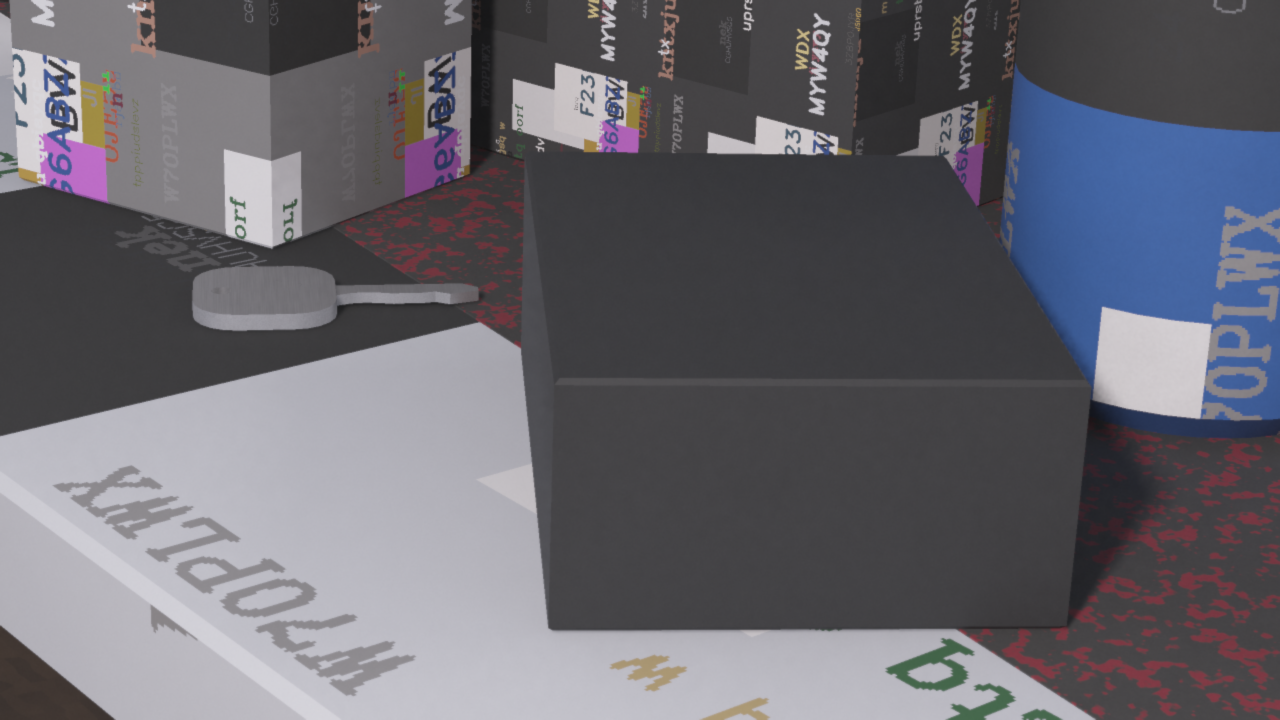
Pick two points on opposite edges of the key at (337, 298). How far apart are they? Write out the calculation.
Actual size ≈ 5.5 cm
Edges: (193, 298), (478, 298)
Apparent size = 478 - 193 = 285 px
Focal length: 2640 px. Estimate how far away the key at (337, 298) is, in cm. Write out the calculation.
Distance = focal length × actual size / apparent size = 2640 × 5.5 / 285 = 50.9 cm
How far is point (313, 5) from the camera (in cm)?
54.0
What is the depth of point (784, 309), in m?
0.407
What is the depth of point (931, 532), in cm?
39.0
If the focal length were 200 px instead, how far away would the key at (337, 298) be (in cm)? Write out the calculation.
Distance = focal length × actual size / apparent size = 200 × 5.5 / 285 = 3.9 cm
